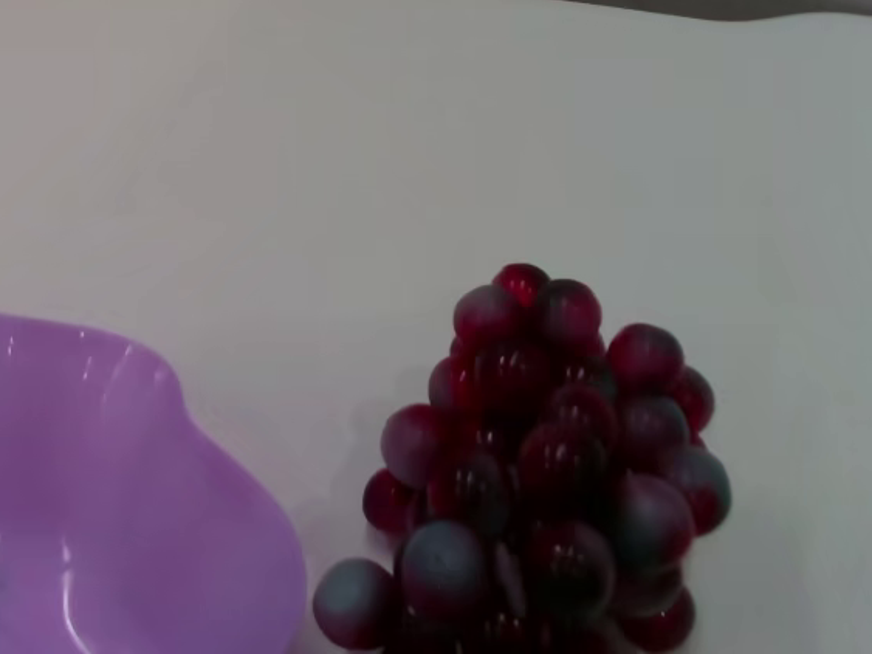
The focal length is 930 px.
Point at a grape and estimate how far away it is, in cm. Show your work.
Pixel: (357, 603)
Edges: (313, 603), (398, 603)
Size in the image = 398 - 313 = 85 px
Physical size ≈ 1.9 cm
Distance = focal length · physical size / size in the image = 930 · 1.9 / 85 = 20.8 cm
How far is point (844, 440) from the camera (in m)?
0.280
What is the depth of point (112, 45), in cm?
48.4
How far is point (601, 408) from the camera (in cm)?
20.7
